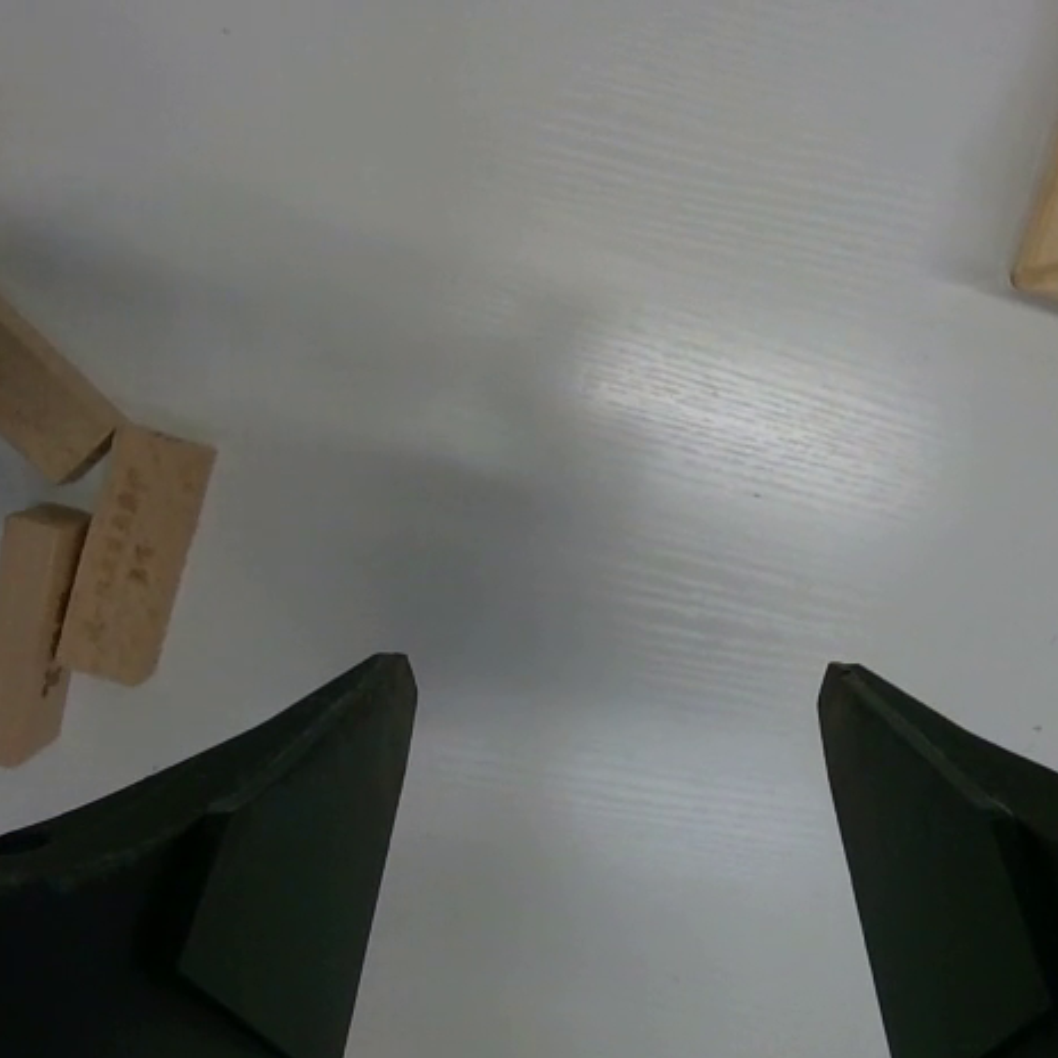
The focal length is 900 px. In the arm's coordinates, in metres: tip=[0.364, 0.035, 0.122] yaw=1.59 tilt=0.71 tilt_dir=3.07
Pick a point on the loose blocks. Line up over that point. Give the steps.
Loose blocks: pixel (126, 582)
Going straight down, the gripper lands at: (578, 560)
Offset right in the picture: about -0.131 m
Offset up in the picture: about 0.000 m
Picture right, in the arm's axes = (cos(yaw), sin(yaw)) = (cos(1.59), sin(1.59)) = (-0.019, 1.000)
Picture up, in the arm's axes = (-sin(yaw), cos(yaw)) = (-1.000, -0.019)
Move = offset right * picture right + offset up * picture up = -0.131 * (-0.019, 1.000) + 0.000 * (-1.000, -0.019) = (0.002, -0.131) m
New position = tip + move = (0.364, 0.035) + (0.002, -0.131) = (0.366, -0.096) m
Length of the move = sqrt(0.002^2 + (-0.131)^2) = 0.131 m
Lined up before moving (within 0.02 m)? 0.131 >= 0.02, so no
